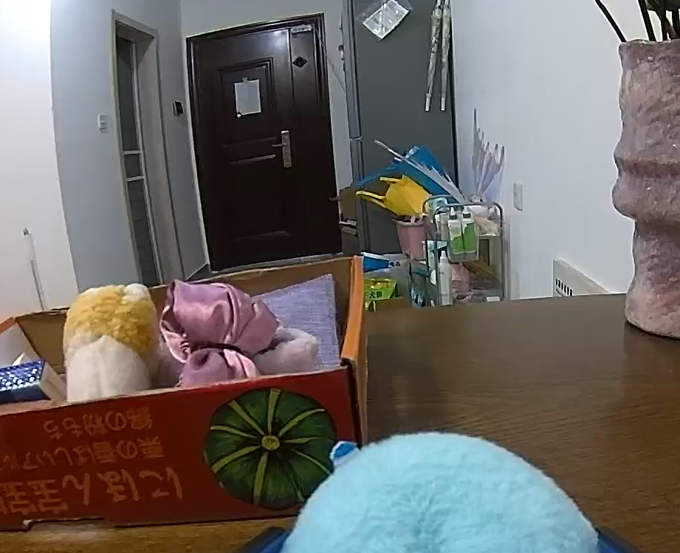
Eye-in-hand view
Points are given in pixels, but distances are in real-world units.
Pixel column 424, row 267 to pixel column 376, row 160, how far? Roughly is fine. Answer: About 0.8m.
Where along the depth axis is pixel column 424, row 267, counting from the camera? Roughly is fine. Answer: 2.4m from the camera.
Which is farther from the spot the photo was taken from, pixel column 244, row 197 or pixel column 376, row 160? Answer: I'd go with pixel column 244, row 197.
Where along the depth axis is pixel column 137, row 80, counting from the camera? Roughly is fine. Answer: Looks like 3.8m.
